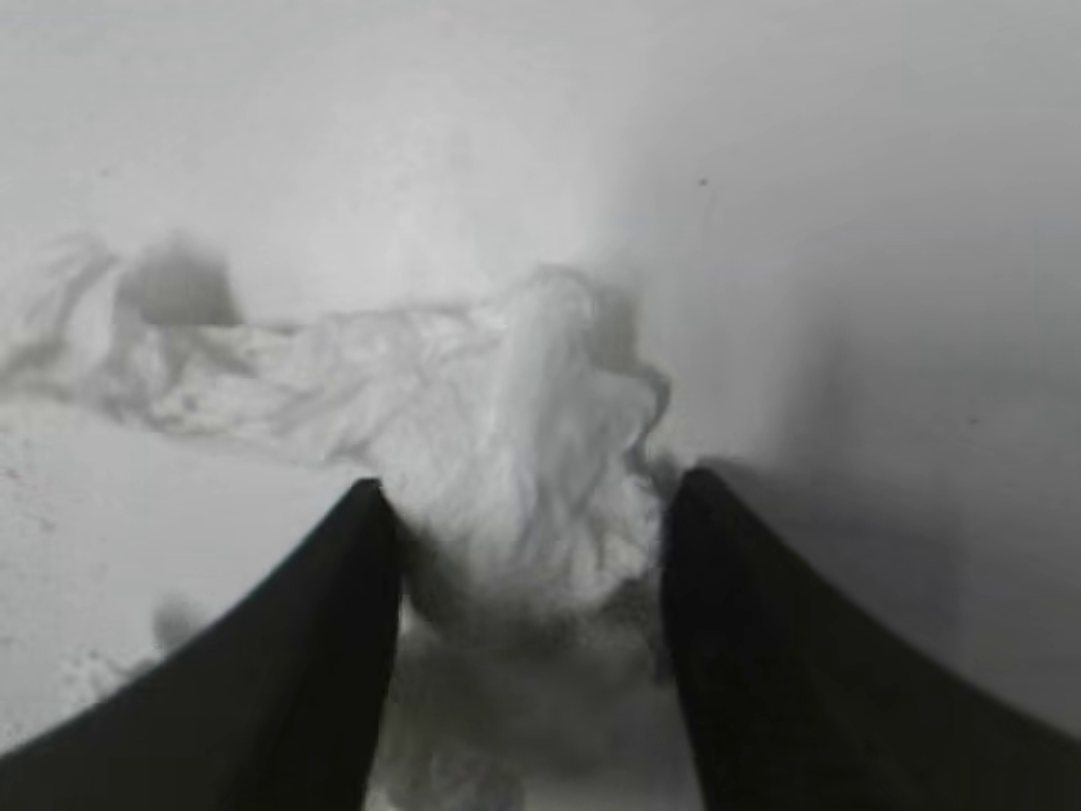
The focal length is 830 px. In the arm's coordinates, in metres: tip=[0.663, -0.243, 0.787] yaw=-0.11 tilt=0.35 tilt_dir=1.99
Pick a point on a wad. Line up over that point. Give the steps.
Wad: pixel (507, 440)
Spot straight below the gripper: (536, 548)
Offset right in the image ≈ -0.002 m
Offset up in the image ≈ 0.019 m
Image right, in the arm's axes = (cos(yaw), sin(yaw)) = (cos(-0.11), sin(-0.11)) = (0.994, -0.110)
Image up, in the arm's axes = (-sin(yaw), cos(yaw)) = (0.110, 0.994)
Move = offset right * image right + offset up * image up = -0.002 * (0.994, -0.110) + 0.019 * (0.110, 0.994) = (0.000, 0.019) m
Target = tip + move = (0.663, -0.243) + (0.000, 0.019) = (0.663, -0.224) m
Distance to move = sqrt(0.000^2 + 0.019^2) = 0.019 m
Lined up before moving (within 0.02 m)? 0.019 < 0.02, so yes
